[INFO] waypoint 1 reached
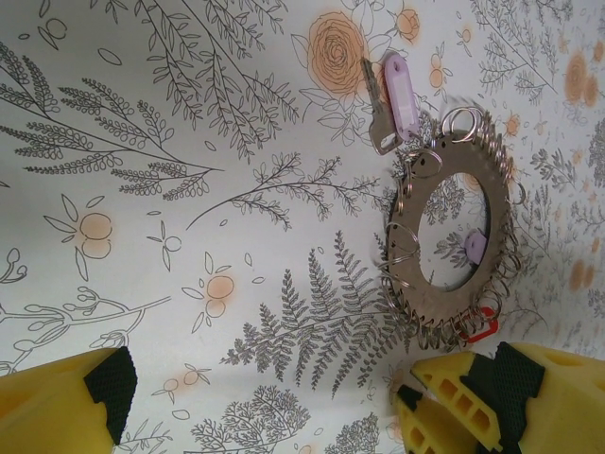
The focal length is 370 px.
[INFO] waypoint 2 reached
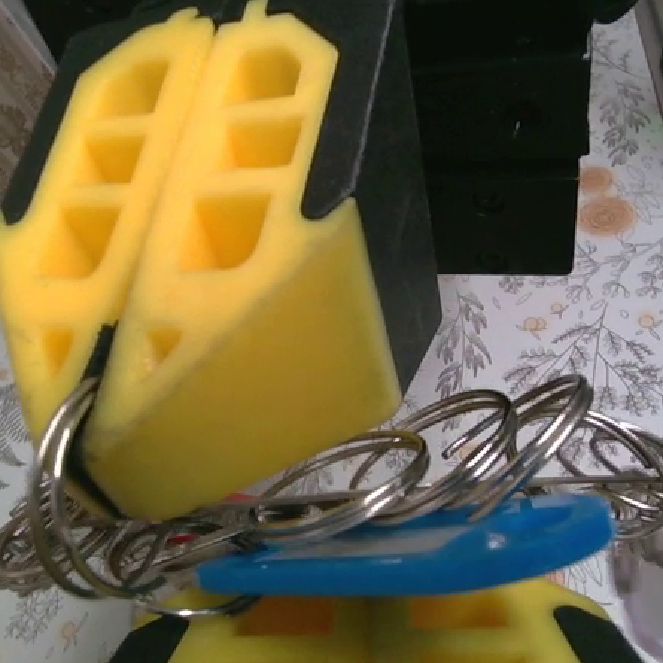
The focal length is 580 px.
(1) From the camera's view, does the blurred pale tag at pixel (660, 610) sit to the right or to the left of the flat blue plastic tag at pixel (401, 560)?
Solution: Right.
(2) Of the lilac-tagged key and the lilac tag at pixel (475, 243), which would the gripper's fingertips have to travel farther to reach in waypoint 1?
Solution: The lilac tag.
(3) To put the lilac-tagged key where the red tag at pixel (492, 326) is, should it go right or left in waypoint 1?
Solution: Right.
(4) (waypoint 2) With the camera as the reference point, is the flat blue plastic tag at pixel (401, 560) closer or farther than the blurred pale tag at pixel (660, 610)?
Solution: Closer.
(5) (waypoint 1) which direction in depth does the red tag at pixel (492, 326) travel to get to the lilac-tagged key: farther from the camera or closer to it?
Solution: Closer.
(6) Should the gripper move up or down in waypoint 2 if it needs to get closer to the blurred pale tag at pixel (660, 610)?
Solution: Down.
